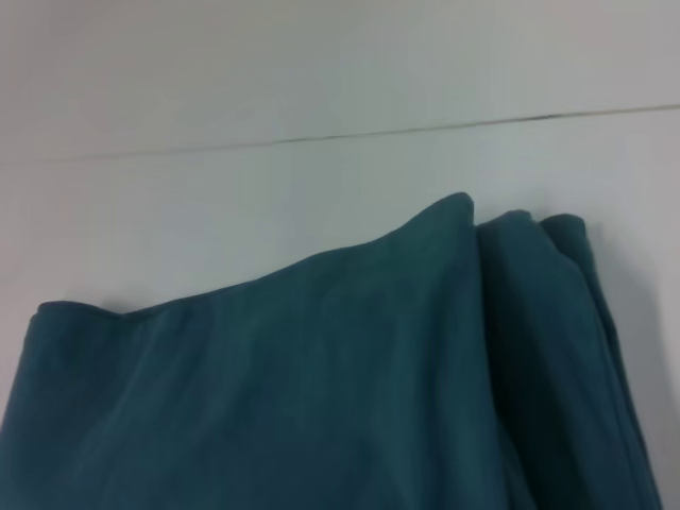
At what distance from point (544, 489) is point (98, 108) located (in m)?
0.406

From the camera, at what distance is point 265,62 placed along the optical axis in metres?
0.421

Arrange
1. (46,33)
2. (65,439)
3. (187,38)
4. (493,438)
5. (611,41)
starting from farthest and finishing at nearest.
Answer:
(46,33), (187,38), (611,41), (65,439), (493,438)

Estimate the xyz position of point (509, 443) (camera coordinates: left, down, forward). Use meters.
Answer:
(-0.051, 0.059, 0.205)

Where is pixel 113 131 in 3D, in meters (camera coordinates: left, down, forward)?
(0.161, -0.087, 0.448)

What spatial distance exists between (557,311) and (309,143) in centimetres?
18.8

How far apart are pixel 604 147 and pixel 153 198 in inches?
9.99

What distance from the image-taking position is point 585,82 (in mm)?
309

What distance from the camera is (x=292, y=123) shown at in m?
0.378

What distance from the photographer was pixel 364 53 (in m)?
0.386

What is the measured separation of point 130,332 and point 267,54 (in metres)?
0.208

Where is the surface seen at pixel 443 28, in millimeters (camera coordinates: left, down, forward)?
(-55, -131, 370)

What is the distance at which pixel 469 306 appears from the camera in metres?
0.220

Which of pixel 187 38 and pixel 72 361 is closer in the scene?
pixel 72 361

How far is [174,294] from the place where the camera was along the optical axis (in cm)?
34.1

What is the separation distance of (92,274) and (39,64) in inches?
10.51

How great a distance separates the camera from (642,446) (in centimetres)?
20.0

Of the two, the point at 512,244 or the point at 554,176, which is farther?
the point at 554,176

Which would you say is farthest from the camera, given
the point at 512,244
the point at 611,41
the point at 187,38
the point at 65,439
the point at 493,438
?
the point at 187,38

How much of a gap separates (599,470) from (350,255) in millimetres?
132

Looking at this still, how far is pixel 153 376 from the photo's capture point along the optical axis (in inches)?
11.04

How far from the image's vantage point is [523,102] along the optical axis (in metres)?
0.317

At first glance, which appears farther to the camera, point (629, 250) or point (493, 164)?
point (493, 164)
